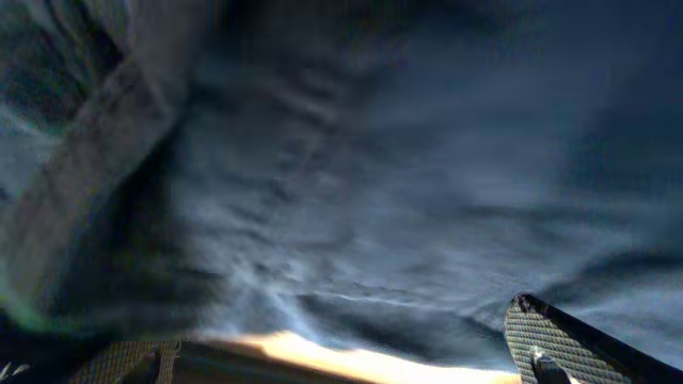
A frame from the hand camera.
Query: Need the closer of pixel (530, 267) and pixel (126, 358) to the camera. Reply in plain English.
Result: Going with pixel (126, 358).
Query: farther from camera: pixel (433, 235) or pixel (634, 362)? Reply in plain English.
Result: Pixel (433, 235) is further.
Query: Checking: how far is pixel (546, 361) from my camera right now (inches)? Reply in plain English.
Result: Maybe 3.0in.
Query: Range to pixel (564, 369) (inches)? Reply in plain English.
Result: Pixel (564, 369) sits about 2.8in away.
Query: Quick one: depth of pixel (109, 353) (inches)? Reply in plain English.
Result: Roughly 2.6in.
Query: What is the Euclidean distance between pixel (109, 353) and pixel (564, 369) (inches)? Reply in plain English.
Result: Looks like 3.6in.
